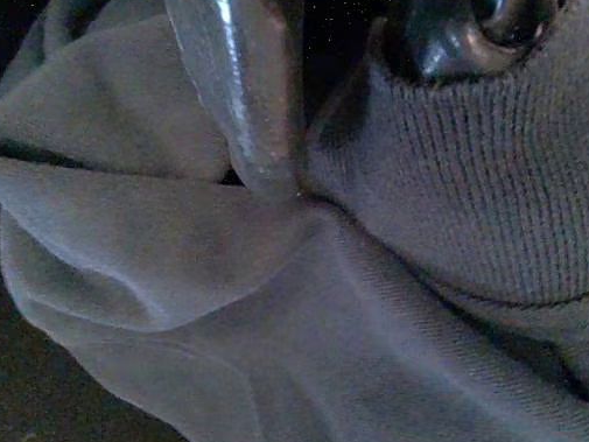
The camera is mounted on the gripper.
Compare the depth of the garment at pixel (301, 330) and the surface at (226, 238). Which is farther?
It's the garment at pixel (301, 330).
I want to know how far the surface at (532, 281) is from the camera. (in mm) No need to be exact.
Its depth is about 71 mm.
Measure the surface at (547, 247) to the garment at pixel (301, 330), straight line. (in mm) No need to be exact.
I get 76 mm.
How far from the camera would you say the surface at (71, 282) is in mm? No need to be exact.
Looks like 112 mm.
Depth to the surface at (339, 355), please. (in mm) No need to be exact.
About 119 mm from the camera.
